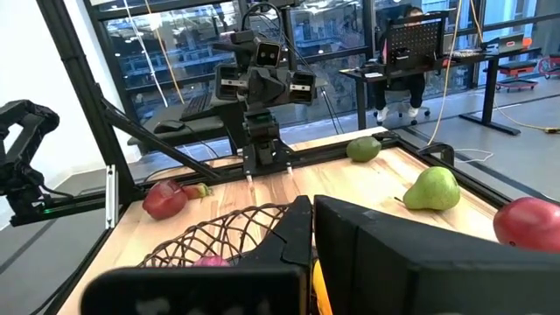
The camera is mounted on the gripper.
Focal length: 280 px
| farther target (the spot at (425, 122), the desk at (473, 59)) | the spot at (425, 122) |
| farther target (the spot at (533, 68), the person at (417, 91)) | the spot at (533, 68) |
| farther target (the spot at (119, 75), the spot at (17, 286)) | the spot at (119, 75) |
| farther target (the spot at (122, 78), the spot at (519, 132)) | the spot at (122, 78) |
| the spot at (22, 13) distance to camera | 2.50 metres |
